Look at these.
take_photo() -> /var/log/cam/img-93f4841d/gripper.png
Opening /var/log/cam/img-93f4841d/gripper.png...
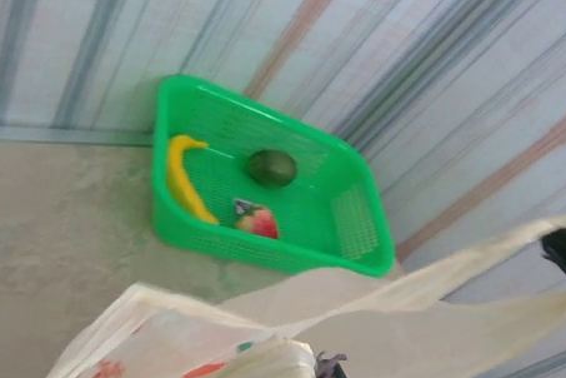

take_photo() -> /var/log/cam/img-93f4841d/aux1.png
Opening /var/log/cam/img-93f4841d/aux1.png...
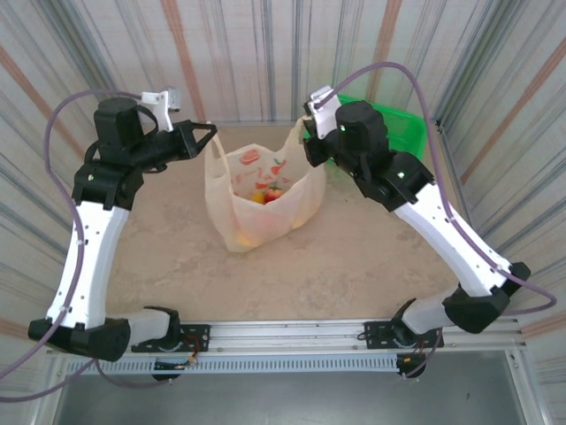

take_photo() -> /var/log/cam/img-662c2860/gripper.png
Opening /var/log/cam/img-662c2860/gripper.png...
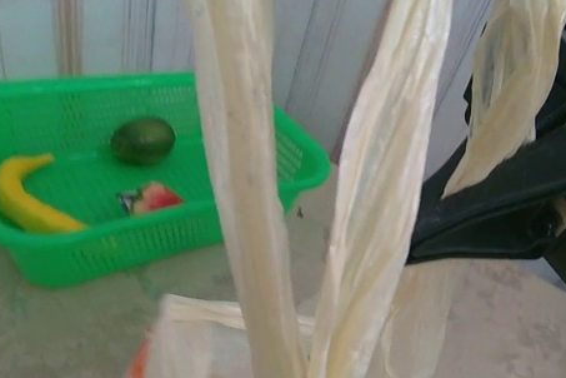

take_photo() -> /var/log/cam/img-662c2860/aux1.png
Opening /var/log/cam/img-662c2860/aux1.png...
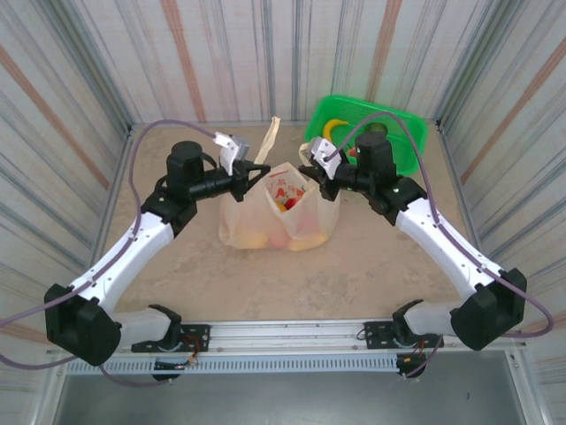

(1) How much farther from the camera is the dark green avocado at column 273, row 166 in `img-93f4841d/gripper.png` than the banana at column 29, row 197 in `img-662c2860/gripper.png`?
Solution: 26.2 cm
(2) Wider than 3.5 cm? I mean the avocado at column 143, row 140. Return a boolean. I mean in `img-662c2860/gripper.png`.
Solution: True
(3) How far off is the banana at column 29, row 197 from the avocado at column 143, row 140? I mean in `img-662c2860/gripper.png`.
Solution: 15.2 cm
